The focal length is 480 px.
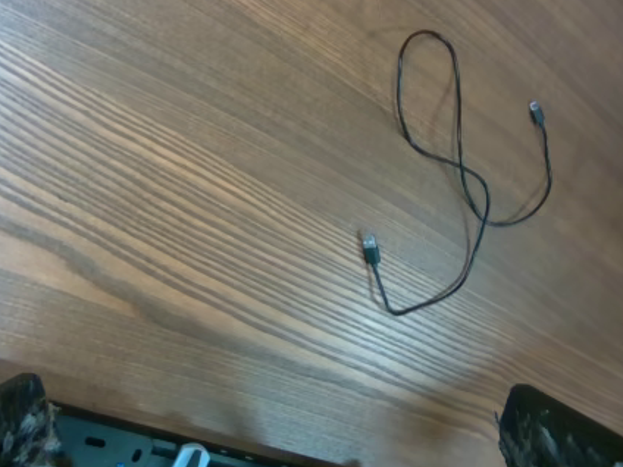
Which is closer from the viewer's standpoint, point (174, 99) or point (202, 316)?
point (174, 99)

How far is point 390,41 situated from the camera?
0.463 metres

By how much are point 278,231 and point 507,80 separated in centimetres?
31.3

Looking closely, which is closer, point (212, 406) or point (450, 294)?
point (212, 406)

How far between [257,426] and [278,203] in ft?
0.684

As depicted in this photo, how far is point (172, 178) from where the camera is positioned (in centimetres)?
38.4

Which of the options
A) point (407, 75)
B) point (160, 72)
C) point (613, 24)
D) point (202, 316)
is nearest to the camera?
point (160, 72)

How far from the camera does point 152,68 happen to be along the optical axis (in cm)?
36.9

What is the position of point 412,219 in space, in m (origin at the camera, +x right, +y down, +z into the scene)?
(0.101, -0.014, 0.494)

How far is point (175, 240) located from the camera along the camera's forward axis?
390mm

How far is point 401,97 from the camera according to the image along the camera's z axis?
0.475 meters

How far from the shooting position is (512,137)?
21.43 inches

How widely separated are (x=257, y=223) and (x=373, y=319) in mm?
159

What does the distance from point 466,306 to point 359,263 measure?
149mm

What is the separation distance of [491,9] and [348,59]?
18.6 cm

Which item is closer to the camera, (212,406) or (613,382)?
(212,406)

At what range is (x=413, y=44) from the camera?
1.559 ft

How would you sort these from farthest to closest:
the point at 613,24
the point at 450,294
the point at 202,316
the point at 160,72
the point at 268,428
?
1. the point at 613,24
2. the point at 450,294
3. the point at 268,428
4. the point at 202,316
5. the point at 160,72

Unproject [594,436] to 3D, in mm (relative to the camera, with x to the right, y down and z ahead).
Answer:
(42, 31, 74)

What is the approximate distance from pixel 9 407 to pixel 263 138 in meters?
0.356

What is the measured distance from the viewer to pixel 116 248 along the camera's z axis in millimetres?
370

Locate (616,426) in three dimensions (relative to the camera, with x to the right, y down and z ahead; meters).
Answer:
(0.419, 0.266, 0.677)

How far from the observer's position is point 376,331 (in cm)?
48.8
